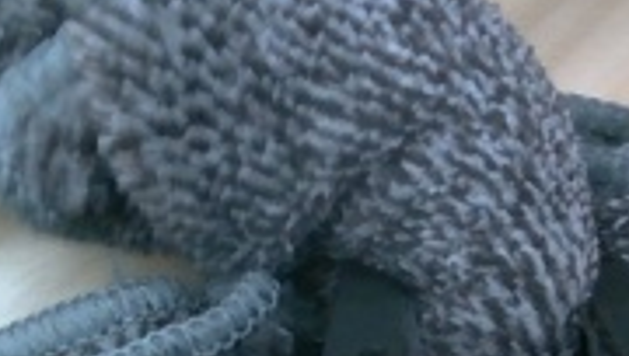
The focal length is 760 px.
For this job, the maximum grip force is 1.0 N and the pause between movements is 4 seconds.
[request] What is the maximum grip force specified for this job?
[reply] The maximum grip force is 1.0 N.
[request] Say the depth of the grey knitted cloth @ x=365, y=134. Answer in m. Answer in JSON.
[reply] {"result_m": 0.074}
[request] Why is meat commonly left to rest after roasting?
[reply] Resting allows the meat to retain more of its juices when it is carved.
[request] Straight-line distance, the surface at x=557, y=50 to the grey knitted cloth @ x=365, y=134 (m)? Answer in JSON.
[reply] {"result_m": 0.091}
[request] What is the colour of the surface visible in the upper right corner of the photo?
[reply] Light tan or beige.
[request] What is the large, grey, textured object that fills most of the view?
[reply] It is a piece of knitted fabric.
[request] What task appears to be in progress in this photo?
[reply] The task appears to involve handling a soft textile item, although the exact action is not clear.
